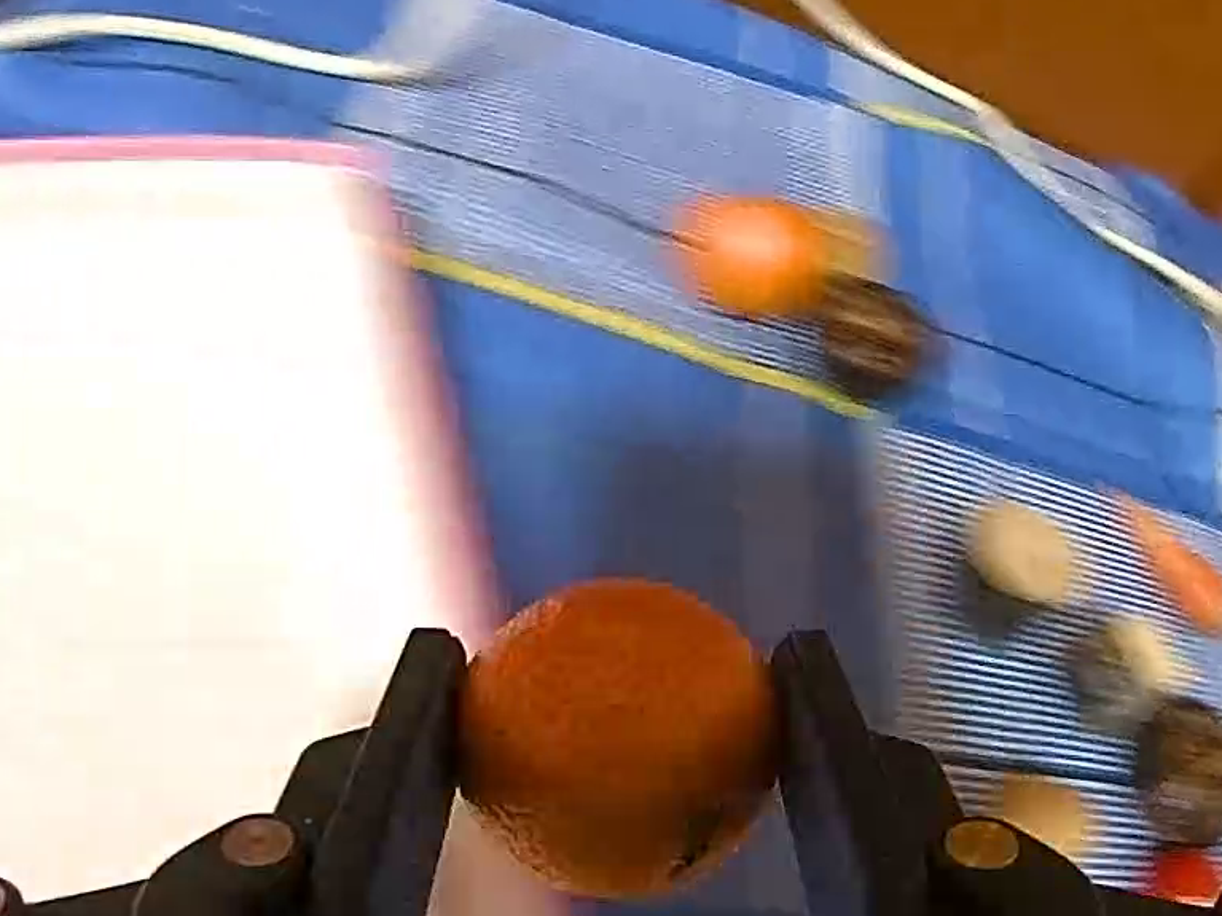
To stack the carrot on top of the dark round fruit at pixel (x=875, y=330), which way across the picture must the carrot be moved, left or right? Left
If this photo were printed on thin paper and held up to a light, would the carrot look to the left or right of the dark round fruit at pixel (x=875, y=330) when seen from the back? Left
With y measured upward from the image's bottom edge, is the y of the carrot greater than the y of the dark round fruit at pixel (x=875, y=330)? No
